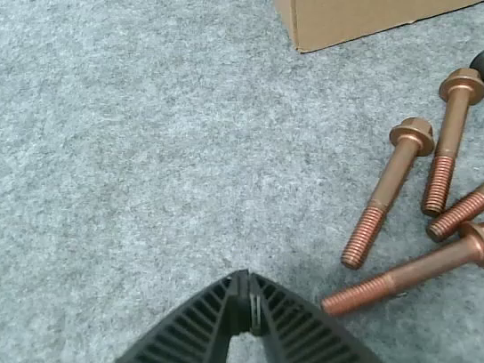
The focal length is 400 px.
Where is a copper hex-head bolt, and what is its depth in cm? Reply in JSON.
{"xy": [412, 137], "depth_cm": 18.1}
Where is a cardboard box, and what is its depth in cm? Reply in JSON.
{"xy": [319, 24], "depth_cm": 20.8}
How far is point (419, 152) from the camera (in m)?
0.185
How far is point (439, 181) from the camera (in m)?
0.177
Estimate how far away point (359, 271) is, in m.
0.171
